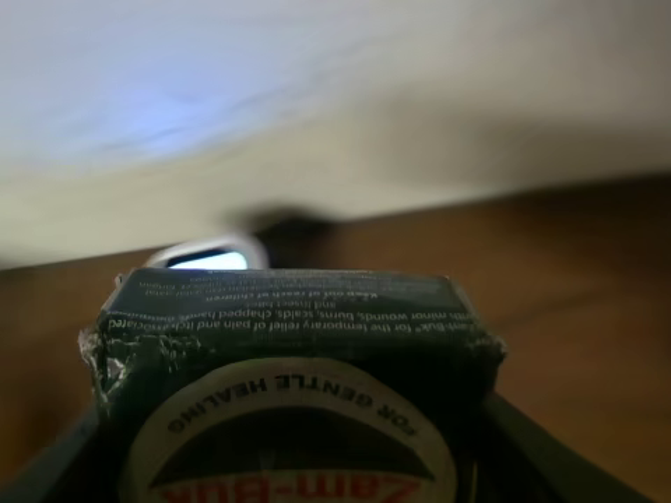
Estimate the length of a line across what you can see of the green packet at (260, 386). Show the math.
True size ≈ 6.1 cm
Edge pixels: (93, 385), (492, 388)
Size in pixels = √((492 − 93)² + (388 − 385)²) = 399 px
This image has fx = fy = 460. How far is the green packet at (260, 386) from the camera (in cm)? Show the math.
Distance from the camera = focal length × true size / size in pixels = 460 × 6.1 / 399 = 7.0 cm
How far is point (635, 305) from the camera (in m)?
0.23
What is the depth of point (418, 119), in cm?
22.7
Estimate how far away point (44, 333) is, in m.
0.50
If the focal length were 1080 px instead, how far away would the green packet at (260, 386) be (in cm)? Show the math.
Distance from the camera = focal length × true size / size in pixels = 1080 × 6.1 / 399 = 16.5 cm
